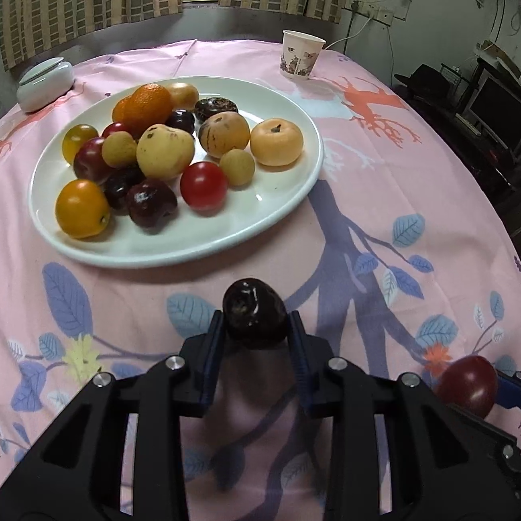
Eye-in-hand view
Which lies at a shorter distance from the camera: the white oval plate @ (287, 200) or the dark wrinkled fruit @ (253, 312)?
the dark wrinkled fruit
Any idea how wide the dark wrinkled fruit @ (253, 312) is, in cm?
2.9 cm
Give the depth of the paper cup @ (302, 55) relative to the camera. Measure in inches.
11.6 in
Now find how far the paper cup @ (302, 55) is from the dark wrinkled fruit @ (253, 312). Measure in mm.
398 mm
